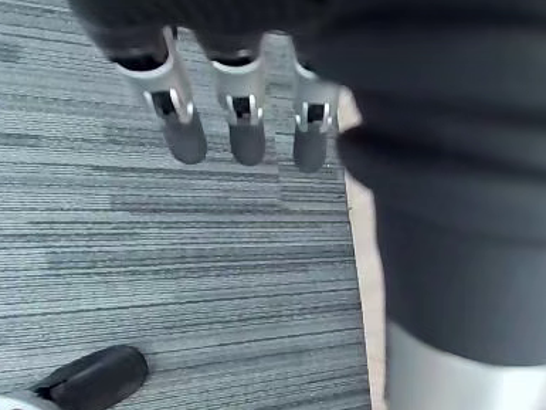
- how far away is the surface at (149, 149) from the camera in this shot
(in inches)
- 25.2 in.
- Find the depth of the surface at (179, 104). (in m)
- 0.140 m.
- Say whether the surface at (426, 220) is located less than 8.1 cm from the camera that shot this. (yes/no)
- Yes.
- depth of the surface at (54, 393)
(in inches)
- 18.0 in.
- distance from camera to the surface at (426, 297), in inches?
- 2.8 in.
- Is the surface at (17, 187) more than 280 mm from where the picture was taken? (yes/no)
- Yes.
